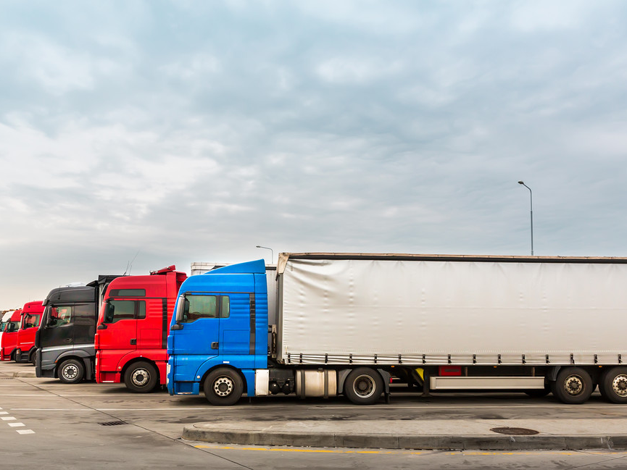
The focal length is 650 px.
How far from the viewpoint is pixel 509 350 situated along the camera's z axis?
49.1 ft

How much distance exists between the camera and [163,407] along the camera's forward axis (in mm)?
15115

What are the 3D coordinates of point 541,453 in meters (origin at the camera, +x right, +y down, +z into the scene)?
(3.27, 3.15, 9.32)

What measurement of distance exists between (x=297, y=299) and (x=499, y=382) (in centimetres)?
508

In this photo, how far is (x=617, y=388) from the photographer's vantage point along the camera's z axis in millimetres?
15322

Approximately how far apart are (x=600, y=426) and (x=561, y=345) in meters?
4.55

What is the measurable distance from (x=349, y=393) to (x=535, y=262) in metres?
5.32

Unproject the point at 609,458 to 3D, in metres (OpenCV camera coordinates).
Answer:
(4.12, 3.11, 9.03)

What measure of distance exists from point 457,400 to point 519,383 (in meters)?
1.83

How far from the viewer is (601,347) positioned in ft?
49.5

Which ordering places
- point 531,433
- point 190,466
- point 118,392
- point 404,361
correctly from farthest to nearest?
point 118,392
point 404,361
point 531,433
point 190,466

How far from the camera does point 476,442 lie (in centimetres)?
959

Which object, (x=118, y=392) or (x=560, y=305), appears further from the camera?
(x=118, y=392)

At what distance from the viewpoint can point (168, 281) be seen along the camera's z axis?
1871 centimetres

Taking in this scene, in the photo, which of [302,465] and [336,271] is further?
[336,271]

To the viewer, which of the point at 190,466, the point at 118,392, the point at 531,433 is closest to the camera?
the point at 190,466

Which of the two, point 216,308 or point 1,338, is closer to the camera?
point 216,308

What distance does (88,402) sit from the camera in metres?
16.3

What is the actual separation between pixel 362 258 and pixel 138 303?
7209 mm

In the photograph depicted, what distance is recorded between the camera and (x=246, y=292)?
15142 millimetres

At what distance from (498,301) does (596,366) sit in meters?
2.83

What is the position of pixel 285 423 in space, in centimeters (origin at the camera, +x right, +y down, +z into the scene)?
(-48, 329, 1135)

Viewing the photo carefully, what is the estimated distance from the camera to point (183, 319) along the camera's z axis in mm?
15034
